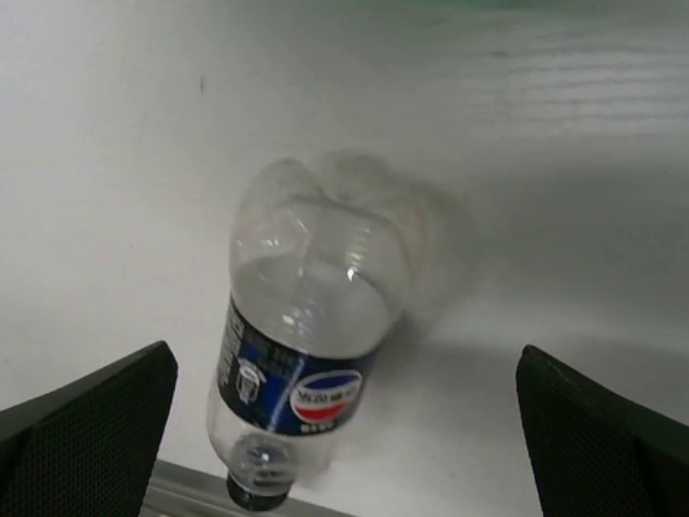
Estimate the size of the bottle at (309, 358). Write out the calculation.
Real size ≈ 13.1 cm
Edges: (292, 484), (338, 153)
Size in the image = √((338 − 292)² + (484 − 153)²) = 334 px
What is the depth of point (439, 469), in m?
0.238
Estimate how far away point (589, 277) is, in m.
0.182
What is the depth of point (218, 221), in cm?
25.3
